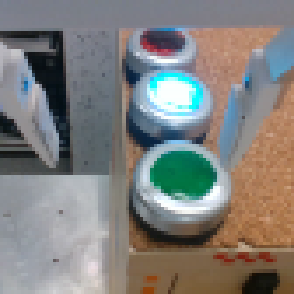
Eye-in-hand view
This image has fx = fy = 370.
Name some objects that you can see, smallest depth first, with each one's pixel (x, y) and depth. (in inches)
- round silver push light: [180, 190], 9.4 in
- cork-topped box: [260, 215], 10.9 in
- round silver push light: [162, 103], 11.3 in
- round silver push light: [148, 50], 13.4 in

